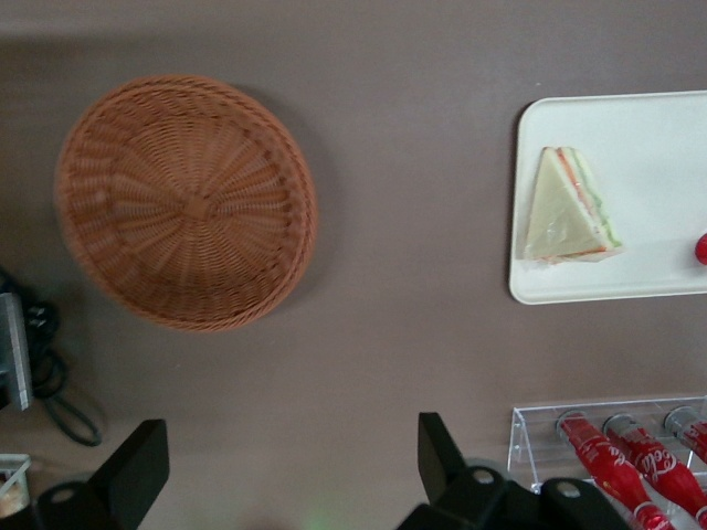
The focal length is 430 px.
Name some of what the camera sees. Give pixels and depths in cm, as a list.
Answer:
- tray (651, 282): 59.9 cm

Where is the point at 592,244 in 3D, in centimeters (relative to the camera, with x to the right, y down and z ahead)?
(29.4, -3.2, 53.1)

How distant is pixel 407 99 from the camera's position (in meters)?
0.513

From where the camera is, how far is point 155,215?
531 millimetres

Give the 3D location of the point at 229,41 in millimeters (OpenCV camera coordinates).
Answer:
(-145, -261, 485)

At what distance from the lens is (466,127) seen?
526 millimetres

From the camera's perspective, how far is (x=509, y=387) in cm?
64.0

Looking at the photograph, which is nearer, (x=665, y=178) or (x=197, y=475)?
(x=665, y=178)

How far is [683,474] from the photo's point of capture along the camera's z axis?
546 millimetres

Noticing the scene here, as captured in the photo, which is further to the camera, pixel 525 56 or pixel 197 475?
pixel 197 475

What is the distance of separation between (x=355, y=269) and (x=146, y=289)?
10.48 inches

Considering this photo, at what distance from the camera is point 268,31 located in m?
0.484

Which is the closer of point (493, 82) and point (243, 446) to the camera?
point (493, 82)

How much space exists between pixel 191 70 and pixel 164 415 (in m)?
0.477

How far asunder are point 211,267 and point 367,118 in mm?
271

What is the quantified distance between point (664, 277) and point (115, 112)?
73.0cm

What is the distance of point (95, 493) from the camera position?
4.17 inches

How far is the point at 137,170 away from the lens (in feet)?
1.683
